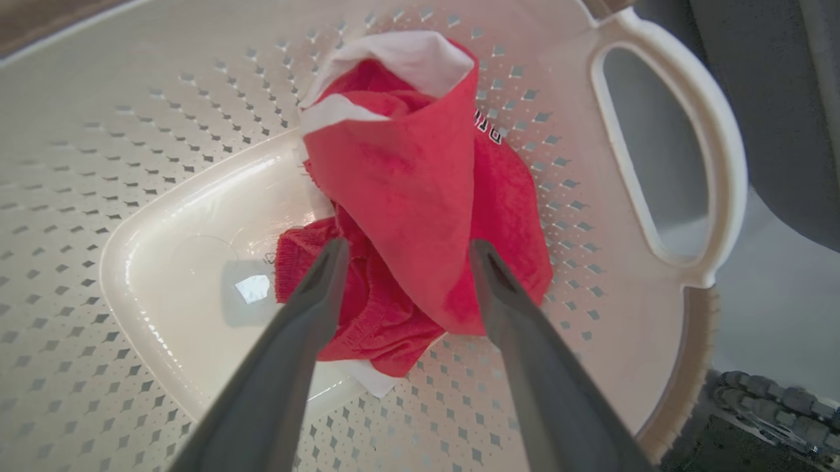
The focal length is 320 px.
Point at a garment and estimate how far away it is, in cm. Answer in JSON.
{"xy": [433, 202], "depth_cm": 13.2}
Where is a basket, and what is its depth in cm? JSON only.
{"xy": [149, 99], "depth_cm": 13.3}
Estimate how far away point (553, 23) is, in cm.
12.1
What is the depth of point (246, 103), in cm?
17.6
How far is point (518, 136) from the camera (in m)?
0.17
